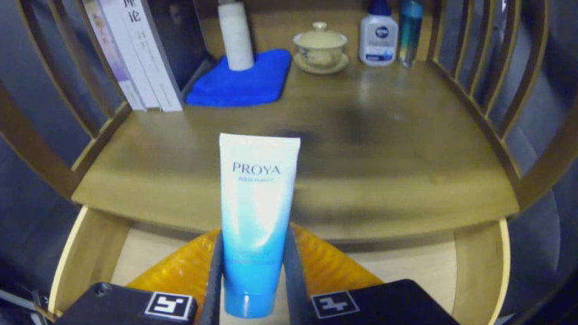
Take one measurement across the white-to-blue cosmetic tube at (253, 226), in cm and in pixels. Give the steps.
Real size ≈ 3.5 cm
Endpoints: (221, 225), (287, 229)
Size in pixels = √((287 - 221)² + (229 - 225)²) = 66 px
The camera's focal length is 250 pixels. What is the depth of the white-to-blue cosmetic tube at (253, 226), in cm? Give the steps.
Depth = focal length × real size / size in pixels = 250 × 3.5 / 66 = 13.3 cm
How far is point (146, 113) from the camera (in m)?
0.393
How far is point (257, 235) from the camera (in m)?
0.124
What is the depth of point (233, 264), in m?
0.121
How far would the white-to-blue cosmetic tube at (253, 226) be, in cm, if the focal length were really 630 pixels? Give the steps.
Depth = focal length × real size / size in pixels = 630 × 3.5 / 66 = 33.4 cm
